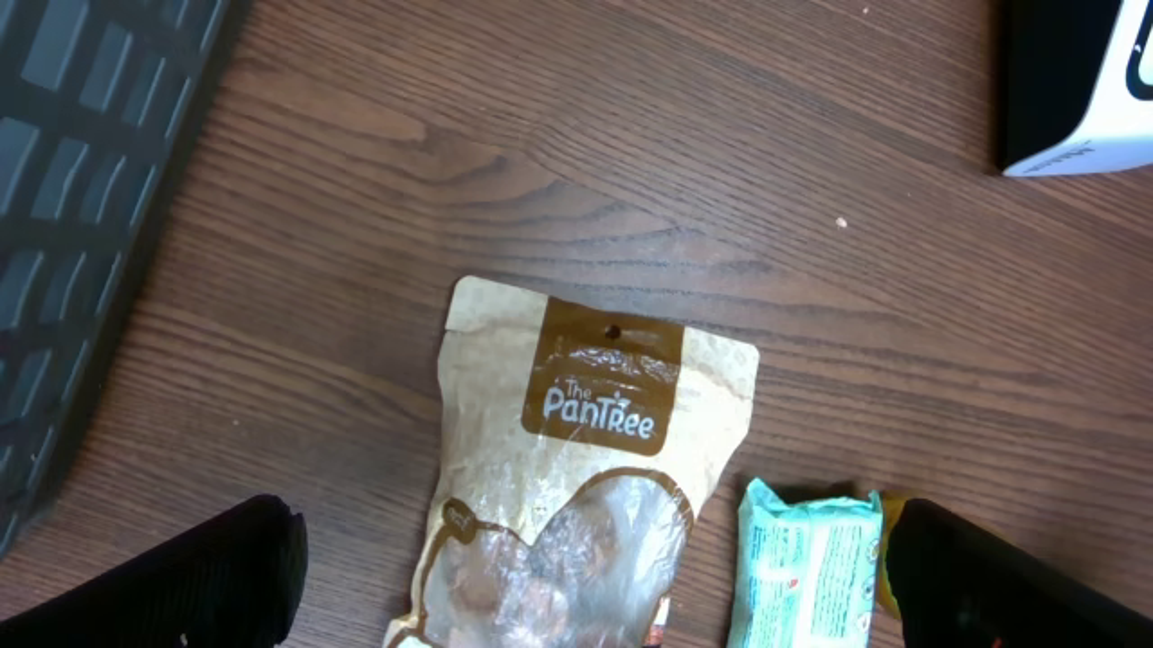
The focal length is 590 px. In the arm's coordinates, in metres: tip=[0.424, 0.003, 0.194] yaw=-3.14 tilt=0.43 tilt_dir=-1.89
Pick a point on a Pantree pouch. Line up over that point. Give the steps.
Pantree pouch: pixel (599, 398)
Spot straight below the gripper: (521, 380)
Gap right in the picture: about 0.036 m
Gap up in the picture: about -0.008 m
Picture right, in the arm's axes = (cos(yaw), sin(yaw)) = (cos(-3.14), sin(-3.14)) = (-1.000, -0.002)
Picture up, in the arm's axes = (-sin(yaw), cos(yaw)) = (0.002, -1.000)
Move = gap right * picture right + gap up * picture up = 0.036 * (-1.000, -0.002) + (-0.008) * (0.002, -1.000) = (-0.036, 0.008) m
New position = tip + move = (0.424, 0.003) + (-0.036, 0.008) = (0.388, 0.011) m
Length of the move = sqrt((-0.036)^2 + 0.008^2) = 0.037 m
Lined up before moving (within 0.02 m)? 0.037 >= 0.02, so no
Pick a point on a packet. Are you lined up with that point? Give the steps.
Packet: pixel (811, 542)
Spot straight below the gripper: (521, 380)
Gap right in the picture: about 0.145 m
Gap up in the picture: about -0.081 m
Picture right, in the arm's axes = (cos(yaw), sin(yaw)) = (cos(-3.14), sin(-3.14)) = (-1.000, -0.002)
Picture up, in the arm's axes = (-sin(yaw), cos(yaw)) = (0.002, -1.000)
Move = gap right * picture right + gap up * picture up = 0.145 * (-1.000, -0.002) + (-0.081) * (0.002, -1.000) = (-0.145, 0.081) m
New position = tip + move = (0.424, 0.003) + (-0.145, 0.081) = (0.279, 0.084) m
Length of the move = sqrt((-0.145)^2 + 0.081^2) = 0.166 m
Lined up (within 0.02 m)? 0.166 >= 0.02, so no
